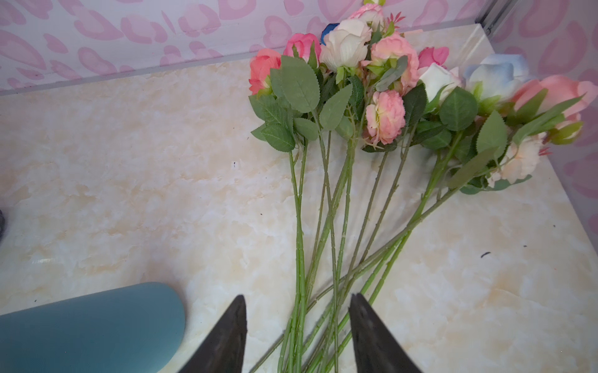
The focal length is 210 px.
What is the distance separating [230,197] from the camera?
1.062 feet

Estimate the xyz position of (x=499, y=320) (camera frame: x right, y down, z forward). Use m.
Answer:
(0.238, 0.147, 0.246)

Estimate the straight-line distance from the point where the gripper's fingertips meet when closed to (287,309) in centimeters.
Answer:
20.2

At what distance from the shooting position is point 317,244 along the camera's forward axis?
0.28 meters

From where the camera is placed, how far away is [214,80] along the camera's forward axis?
0.40 metres

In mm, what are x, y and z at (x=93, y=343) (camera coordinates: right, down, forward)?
(-156, 113, 161)

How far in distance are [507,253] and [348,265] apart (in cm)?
20.2

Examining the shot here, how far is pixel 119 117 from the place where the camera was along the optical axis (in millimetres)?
394

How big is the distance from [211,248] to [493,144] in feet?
1.21

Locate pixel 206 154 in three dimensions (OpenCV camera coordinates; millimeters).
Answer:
(-151, -51, 351)

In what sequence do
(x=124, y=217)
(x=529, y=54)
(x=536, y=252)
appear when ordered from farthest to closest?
(x=529, y=54), (x=124, y=217), (x=536, y=252)

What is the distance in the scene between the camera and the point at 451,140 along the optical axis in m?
0.29

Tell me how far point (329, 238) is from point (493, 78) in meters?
0.28

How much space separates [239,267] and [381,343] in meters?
0.26

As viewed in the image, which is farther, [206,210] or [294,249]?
[206,210]

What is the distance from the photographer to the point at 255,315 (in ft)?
0.89

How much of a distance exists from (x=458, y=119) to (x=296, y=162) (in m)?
0.23

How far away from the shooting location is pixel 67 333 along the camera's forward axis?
149 millimetres

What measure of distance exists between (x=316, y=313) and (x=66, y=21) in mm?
608

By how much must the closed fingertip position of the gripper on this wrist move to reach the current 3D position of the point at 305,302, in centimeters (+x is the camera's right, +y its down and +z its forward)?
(1.1, 7.9, 15.7)

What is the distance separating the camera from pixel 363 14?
0.34m

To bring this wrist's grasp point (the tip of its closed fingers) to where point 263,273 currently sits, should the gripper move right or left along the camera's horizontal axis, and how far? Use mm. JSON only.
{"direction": "left", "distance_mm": 45}

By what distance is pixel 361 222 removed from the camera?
296 millimetres

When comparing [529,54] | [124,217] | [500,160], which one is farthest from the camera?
[529,54]

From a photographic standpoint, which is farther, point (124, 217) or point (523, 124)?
point (124, 217)

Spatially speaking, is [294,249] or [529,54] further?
[529,54]

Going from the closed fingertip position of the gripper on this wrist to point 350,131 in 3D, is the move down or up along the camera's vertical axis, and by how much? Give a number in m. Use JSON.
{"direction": "up", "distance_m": 0.121}
